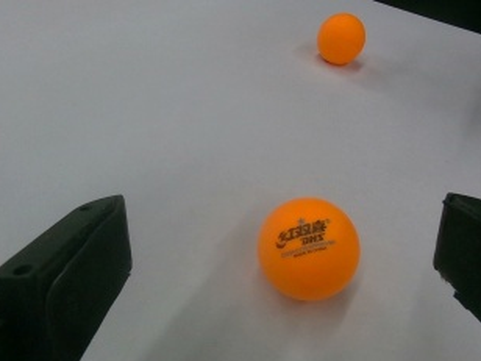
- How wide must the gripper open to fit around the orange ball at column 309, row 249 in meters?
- The real width of the orange ball at column 309, row 249 is roughly 0.037 metres.
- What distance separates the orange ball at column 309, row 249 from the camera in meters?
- The photo places the orange ball at column 309, row 249 at a depth of 0.117 metres.
